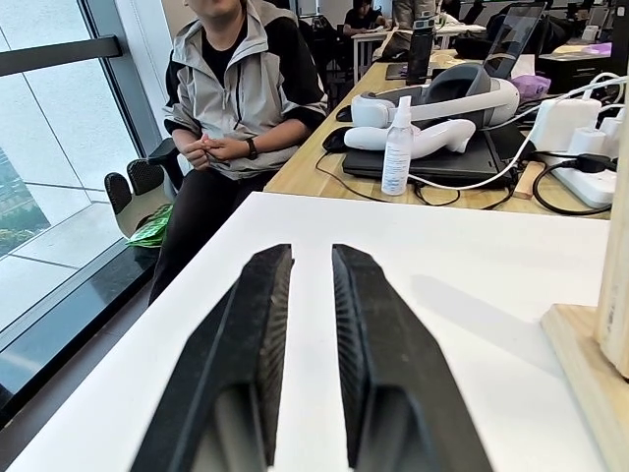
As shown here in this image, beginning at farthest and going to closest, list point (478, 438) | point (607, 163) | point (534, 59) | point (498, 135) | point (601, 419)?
1. point (534, 59)
2. point (498, 135)
3. point (607, 163)
4. point (601, 419)
5. point (478, 438)

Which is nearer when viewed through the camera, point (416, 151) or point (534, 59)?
point (416, 151)

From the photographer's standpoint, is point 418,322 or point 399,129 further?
point 399,129

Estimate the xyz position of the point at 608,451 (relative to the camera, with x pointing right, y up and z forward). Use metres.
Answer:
(0.181, -0.127, 0.177)

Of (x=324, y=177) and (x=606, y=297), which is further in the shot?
(x=324, y=177)

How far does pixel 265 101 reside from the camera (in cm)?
89.1

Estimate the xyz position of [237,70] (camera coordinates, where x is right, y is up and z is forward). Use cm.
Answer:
(-22.0, 50.8, 87.8)

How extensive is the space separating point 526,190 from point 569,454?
0.38 metres

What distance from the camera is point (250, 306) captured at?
6.5cm

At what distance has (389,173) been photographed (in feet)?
1.50

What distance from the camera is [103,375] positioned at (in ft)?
0.87

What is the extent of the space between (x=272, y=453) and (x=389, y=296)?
0.04m

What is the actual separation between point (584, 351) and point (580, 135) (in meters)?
0.39

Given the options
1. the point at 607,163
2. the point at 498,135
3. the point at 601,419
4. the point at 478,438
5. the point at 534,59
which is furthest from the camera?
the point at 534,59

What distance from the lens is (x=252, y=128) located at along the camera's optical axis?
2.996ft

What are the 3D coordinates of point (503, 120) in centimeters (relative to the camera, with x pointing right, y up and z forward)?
(34.5, 22.2, 53.8)

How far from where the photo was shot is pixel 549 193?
0.44 m

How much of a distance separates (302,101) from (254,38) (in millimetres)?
211

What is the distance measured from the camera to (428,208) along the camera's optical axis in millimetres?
434

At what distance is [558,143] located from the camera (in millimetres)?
466

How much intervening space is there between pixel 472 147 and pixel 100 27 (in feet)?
4.72

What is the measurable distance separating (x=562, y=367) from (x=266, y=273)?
0.900ft

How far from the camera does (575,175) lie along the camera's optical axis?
0.44 meters
